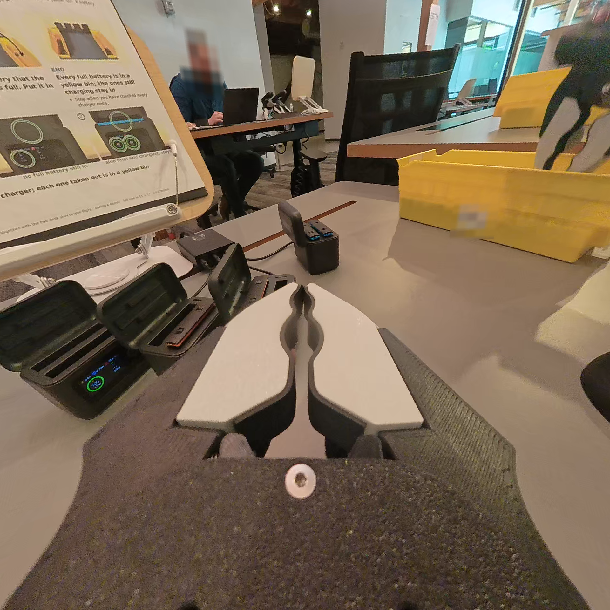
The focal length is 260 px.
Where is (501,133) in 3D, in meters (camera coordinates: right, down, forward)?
(0.456, -0.398, 0.594)

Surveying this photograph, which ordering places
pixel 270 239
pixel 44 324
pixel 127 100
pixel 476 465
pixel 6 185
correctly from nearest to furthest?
pixel 476 465
pixel 44 324
pixel 6 185
pixel 127 100
pixel 270 239

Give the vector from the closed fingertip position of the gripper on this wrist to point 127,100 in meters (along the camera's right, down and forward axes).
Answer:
(-0.208, -0.232, 0.158)

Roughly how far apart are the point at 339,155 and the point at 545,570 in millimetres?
1251

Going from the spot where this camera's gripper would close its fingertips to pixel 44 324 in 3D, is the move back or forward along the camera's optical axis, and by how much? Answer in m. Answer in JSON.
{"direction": "forward", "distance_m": 0.074}

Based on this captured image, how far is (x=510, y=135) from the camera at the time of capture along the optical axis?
1.821 ft

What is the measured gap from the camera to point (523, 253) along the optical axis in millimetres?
353

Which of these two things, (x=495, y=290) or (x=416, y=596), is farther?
(x=495, y=290)

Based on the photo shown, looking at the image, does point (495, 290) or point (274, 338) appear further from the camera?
point (495, 290)

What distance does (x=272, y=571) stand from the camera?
0.039 metres

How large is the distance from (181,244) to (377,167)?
2.432 ft

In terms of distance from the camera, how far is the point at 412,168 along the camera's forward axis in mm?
426

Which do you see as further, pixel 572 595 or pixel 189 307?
pixel 189 307

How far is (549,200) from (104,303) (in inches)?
18.55

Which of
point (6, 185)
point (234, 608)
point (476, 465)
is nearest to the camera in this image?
point (234, 608)

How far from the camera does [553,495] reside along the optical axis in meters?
0.146

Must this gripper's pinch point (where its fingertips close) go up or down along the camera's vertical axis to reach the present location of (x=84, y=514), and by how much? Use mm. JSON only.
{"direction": "down", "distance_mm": 48}

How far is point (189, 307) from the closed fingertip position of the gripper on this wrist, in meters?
0.154

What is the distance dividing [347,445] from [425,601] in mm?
35

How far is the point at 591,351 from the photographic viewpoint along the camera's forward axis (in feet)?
0.712

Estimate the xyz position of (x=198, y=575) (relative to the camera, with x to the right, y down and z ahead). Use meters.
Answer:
(-0.016, 0.040, 0.038)

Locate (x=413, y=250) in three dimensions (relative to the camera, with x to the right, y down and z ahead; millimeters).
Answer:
(165, -83, 391)

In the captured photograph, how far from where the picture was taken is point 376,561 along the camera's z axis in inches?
1.57

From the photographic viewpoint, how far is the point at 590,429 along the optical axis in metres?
0.170

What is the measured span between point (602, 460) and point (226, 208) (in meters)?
2.653

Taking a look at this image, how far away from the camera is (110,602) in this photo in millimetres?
36

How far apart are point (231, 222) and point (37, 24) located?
35.3 centimetres
